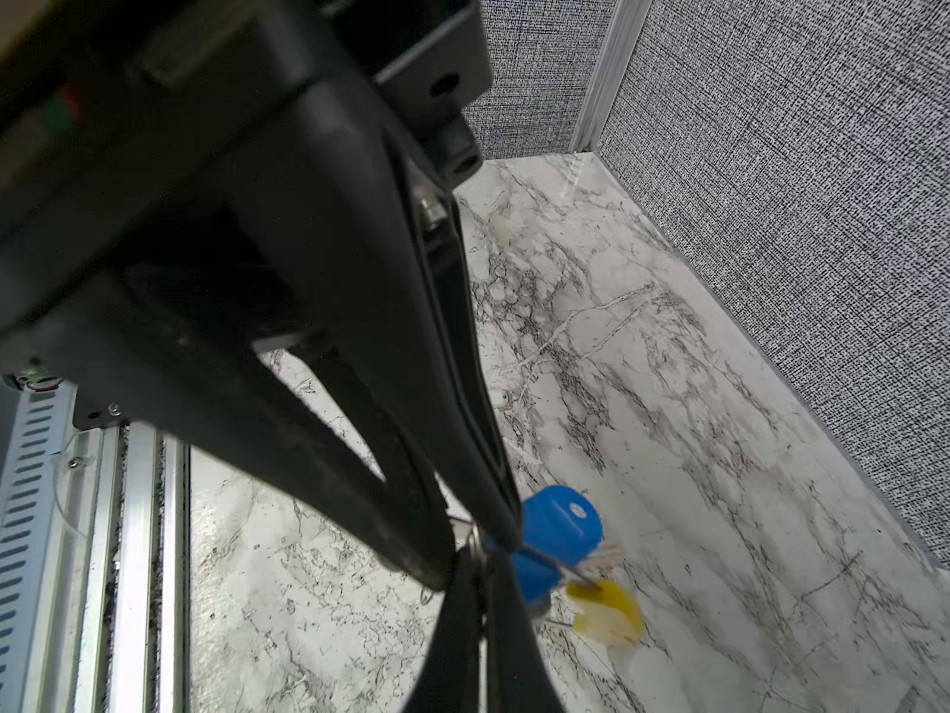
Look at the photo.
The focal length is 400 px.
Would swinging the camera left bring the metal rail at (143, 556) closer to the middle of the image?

yes

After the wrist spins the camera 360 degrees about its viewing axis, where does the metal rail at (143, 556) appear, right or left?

left

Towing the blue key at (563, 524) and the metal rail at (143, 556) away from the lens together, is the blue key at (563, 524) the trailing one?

yes

